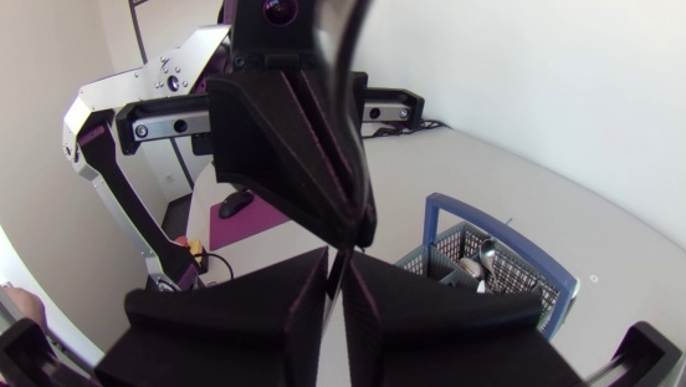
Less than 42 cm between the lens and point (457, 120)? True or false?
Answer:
False
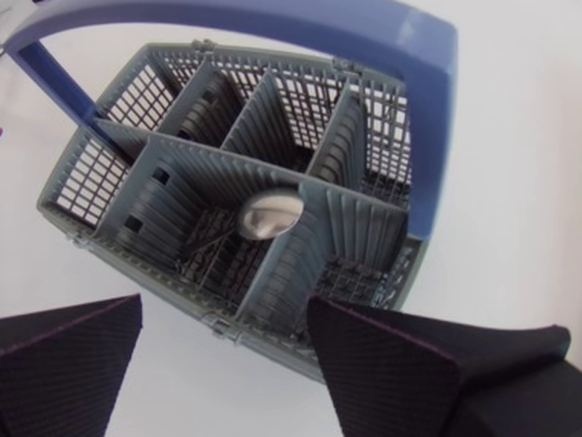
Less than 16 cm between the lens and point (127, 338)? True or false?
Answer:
True
